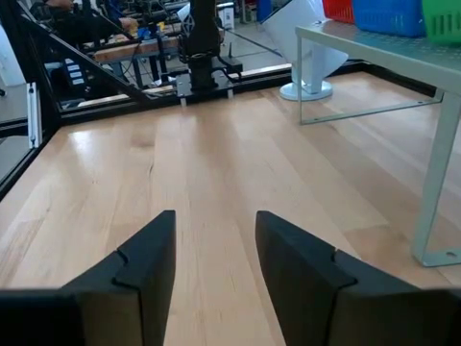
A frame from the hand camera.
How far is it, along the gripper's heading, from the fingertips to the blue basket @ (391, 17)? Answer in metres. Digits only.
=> 0.223
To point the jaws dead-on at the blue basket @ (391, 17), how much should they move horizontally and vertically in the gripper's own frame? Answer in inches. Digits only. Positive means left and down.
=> [-6.9, -3.5]
